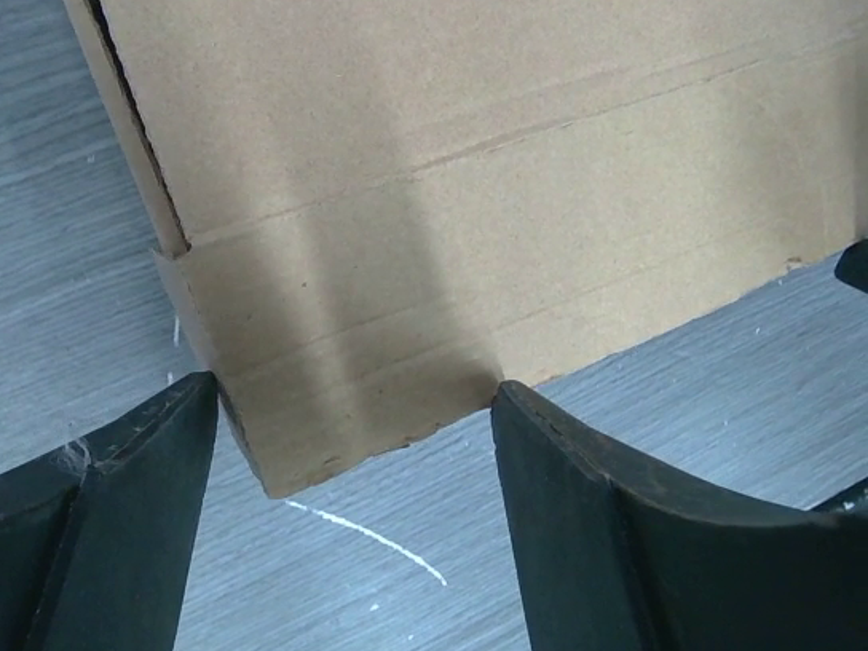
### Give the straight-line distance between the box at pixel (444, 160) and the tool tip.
0.056 meters

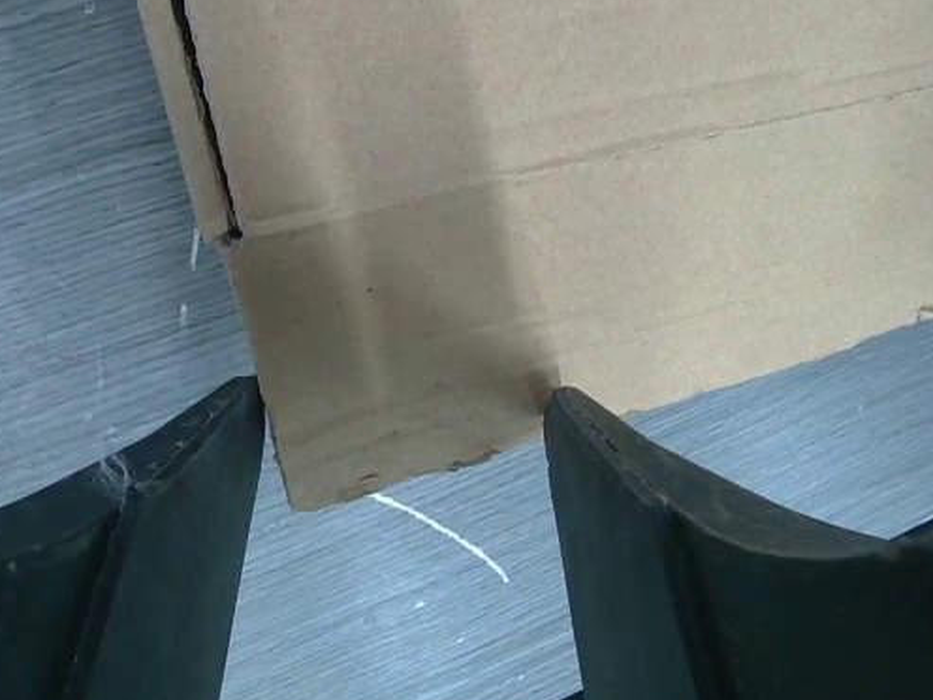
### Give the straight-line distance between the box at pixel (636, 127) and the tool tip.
0.069 meters

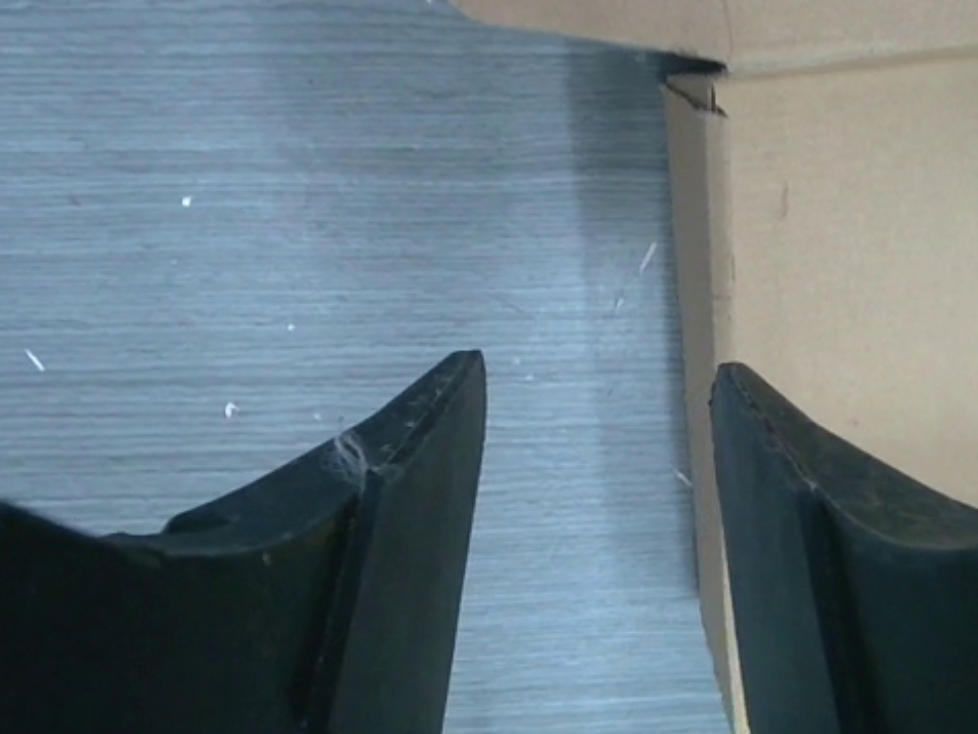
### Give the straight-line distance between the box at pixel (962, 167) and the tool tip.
0.148 meters

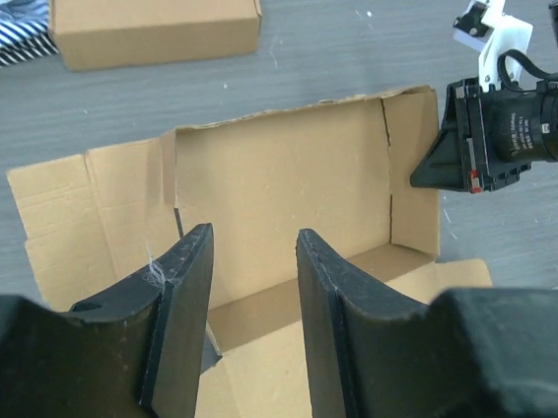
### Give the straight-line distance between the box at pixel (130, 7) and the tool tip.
0.438 meters

